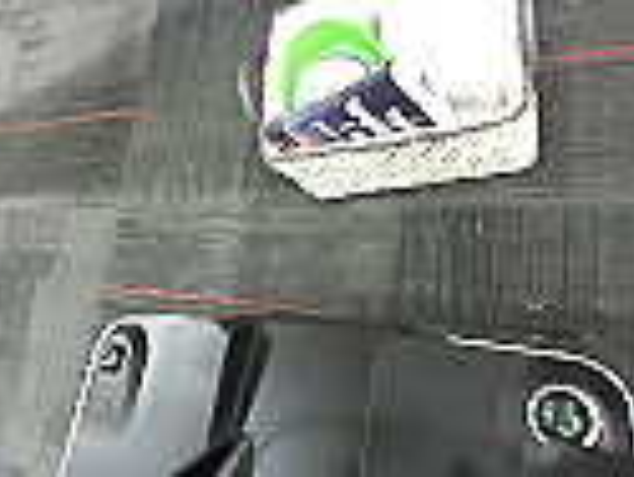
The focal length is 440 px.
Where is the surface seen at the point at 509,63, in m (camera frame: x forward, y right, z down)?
(0.562, 0.247, -0.224)

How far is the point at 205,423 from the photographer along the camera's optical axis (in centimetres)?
52.0

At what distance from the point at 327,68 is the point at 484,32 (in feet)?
0.773

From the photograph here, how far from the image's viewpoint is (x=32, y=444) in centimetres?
103.7

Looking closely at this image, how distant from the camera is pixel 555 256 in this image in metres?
0.641

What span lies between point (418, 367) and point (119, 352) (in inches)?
15.69

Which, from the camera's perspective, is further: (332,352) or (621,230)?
(621,230)

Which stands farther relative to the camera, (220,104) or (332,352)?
(220,104)

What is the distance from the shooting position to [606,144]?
64.1 centimetres

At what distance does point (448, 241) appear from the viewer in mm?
716

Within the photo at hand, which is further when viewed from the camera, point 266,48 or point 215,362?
point 266,48

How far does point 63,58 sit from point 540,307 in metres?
1.433

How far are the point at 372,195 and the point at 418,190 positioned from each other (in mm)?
83

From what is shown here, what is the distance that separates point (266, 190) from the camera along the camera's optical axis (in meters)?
0.902

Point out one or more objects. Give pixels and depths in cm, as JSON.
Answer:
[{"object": "basket", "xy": [408, 109], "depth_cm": 57.6}]

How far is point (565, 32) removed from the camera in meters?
0.703

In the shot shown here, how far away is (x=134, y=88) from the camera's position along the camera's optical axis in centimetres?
115.6

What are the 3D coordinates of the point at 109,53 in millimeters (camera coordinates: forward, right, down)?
(1237, -573, -511)
